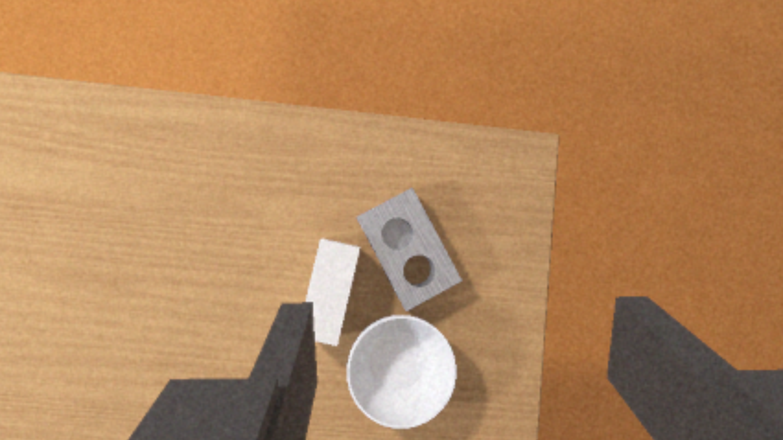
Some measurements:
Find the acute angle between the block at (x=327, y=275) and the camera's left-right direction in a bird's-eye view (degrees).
77 deg
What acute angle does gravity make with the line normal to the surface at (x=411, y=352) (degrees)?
1 deg
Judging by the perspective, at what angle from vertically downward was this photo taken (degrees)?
5 deg
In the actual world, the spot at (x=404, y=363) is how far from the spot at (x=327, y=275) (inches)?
4 in
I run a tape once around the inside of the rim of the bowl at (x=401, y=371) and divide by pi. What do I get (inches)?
3 in
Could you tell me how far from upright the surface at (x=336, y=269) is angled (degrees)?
90 deg
